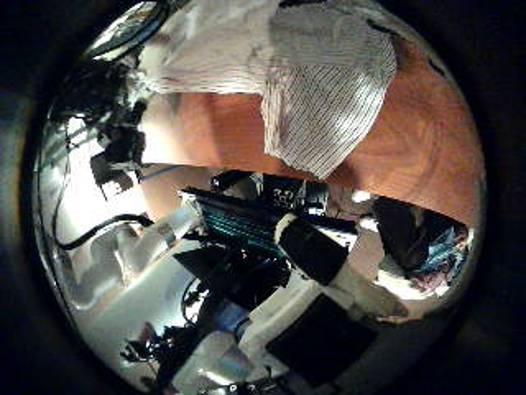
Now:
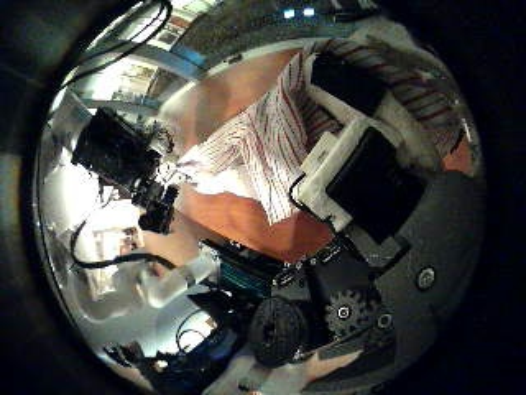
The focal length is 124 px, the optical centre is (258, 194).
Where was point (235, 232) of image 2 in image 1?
[195, 153]
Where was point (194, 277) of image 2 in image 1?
[173, 231]
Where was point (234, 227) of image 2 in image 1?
[192, 147]
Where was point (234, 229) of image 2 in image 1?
[193, 150]
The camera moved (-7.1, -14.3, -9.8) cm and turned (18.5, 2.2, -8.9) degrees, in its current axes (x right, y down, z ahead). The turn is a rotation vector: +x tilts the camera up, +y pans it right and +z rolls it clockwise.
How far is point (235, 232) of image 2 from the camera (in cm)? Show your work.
In image 1: (195, 153)
Lens distortion: too large to triangulate
Estimated depth ≈ 36.0 cm
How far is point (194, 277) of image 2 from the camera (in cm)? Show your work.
In image 1: (173, 231)
Lens distortion: too large to triangulate
Estimated depth ≈ 39.2 cm
